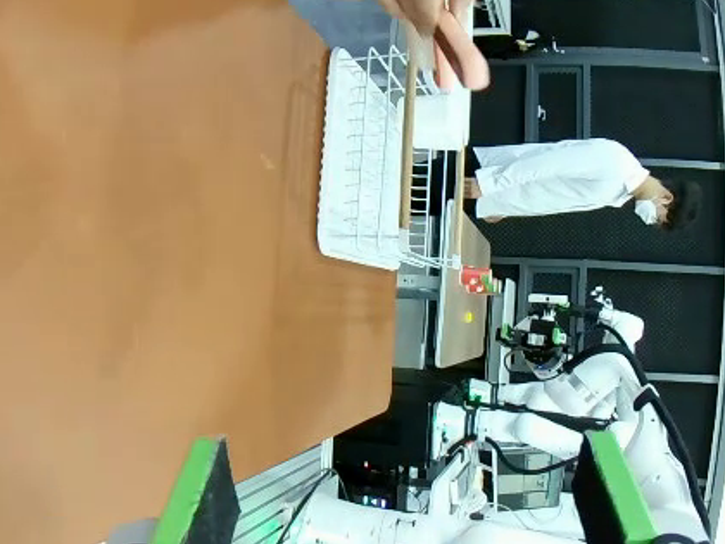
* **range to the point at (449, 358):** 2.2 metres
* **camera depth of the point at (682, 52):** 4.6 metres
* **lens-to-point at (656, 377) distance:** 4.5 metres
* **the point at (472, 328) depth:** 2.7 metres
